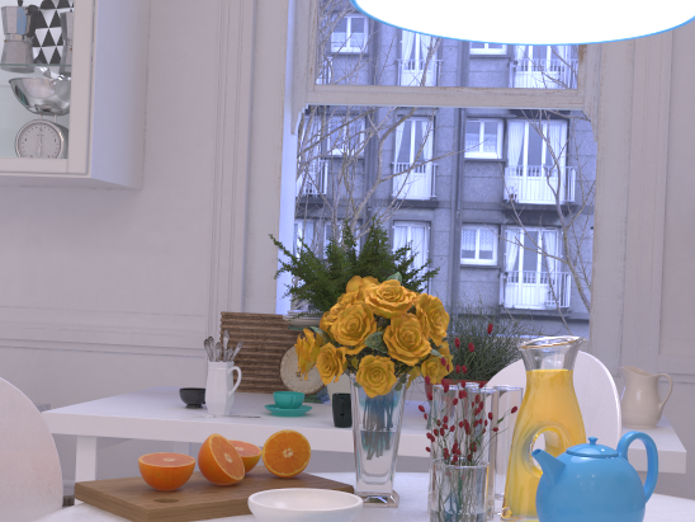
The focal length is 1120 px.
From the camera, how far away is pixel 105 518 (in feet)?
5.03

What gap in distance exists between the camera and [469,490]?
4.60 feet

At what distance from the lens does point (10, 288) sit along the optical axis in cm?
388

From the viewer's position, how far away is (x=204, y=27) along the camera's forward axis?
376 centimetres

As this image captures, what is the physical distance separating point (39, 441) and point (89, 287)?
2.23 metres

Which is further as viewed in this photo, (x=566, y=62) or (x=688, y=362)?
(x=566, y=62)

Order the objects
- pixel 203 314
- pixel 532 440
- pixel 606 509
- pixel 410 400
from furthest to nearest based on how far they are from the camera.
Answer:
1. pixel 203 314
2. pixel 410 400
3. pixel 532 440
4. pixel 606 509

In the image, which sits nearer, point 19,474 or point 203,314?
point 19,474

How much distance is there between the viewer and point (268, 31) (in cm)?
375

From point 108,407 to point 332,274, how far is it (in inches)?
26.5

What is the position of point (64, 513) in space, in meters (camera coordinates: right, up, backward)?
(-0.39, -0.34, -1.56)

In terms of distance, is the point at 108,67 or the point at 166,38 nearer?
the point at 108,67

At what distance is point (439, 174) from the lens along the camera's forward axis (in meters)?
6.95

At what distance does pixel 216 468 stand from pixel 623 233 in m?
2.16

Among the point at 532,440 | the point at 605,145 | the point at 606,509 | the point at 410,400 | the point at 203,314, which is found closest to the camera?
the point at 606,509

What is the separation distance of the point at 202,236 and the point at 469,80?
102cm

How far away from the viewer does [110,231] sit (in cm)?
381

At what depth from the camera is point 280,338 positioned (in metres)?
3.36

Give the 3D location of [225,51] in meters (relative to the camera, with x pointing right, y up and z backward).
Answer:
(-0.40, 0.68, -3.73)

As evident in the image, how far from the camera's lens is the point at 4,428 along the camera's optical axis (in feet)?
5.22

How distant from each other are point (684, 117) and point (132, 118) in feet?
5.74

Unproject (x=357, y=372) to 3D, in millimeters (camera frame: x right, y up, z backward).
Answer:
(14, -156, -1574)

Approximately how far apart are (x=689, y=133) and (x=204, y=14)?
161 cm
